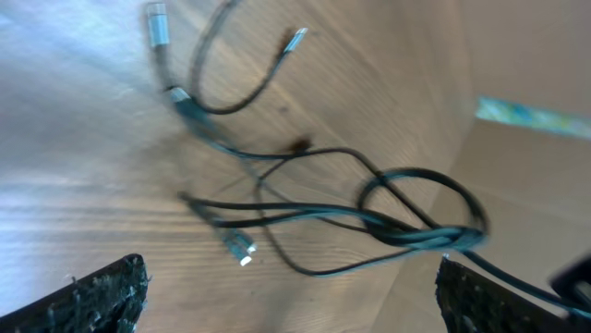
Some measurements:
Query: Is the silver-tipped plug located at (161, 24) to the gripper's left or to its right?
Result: Left.
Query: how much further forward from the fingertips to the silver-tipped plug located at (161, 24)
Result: Approx. 7.3 in.
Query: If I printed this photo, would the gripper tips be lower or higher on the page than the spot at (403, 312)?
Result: Higher.
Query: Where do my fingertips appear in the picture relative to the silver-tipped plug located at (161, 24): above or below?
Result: Below.
